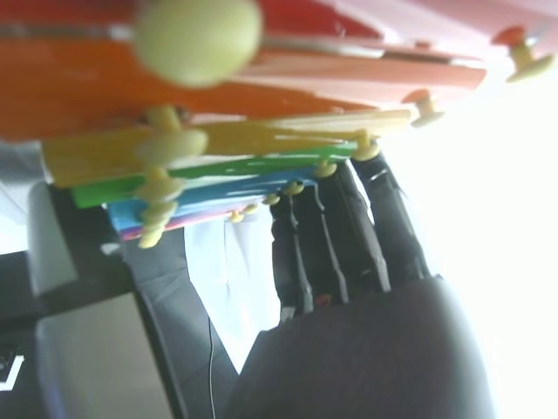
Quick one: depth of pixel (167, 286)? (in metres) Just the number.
0.566

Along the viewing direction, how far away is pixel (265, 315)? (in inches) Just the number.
16.3

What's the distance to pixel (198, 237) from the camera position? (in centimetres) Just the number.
43.0

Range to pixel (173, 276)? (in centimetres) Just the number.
57.1

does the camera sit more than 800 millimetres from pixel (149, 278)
No.

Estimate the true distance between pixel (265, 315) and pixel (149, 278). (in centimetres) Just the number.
28.3

